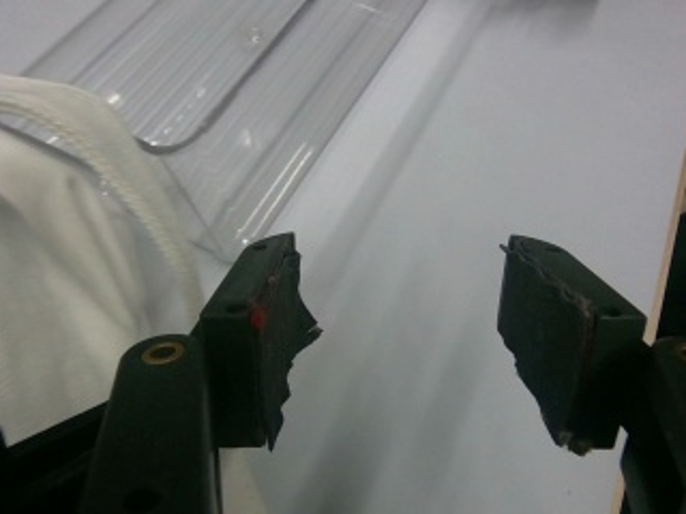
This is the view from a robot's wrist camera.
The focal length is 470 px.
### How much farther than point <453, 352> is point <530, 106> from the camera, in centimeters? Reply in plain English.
Along the optical axis, point <530, 106> is offset behind point <453, 352> by 5.6 centimeters.

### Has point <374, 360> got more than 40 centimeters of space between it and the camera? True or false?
False

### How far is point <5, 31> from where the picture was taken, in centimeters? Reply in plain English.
From the lens, point <5, 31> is about 29.1 centimeters away.

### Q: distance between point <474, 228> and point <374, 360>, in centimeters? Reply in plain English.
The distance of point <474, 228> from point <374, 360> is about 7.5 centimeters.

